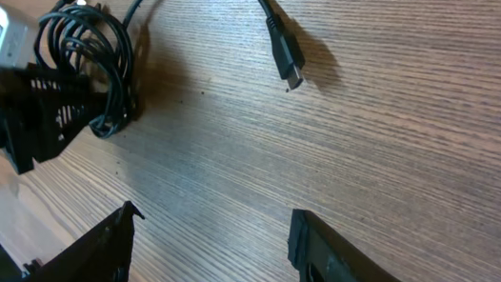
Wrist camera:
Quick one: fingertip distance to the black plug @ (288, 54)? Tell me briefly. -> Distance from the fingertips to the black plug @ (288, 54): 12.5cm.
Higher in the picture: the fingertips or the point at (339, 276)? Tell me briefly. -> In the picture, the fingertips appear higher than the point at (339, 276).
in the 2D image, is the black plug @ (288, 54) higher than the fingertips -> Yes.
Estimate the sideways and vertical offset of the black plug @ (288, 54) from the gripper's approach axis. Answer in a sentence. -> Move 4.4cm to the right and 2.4cm up.
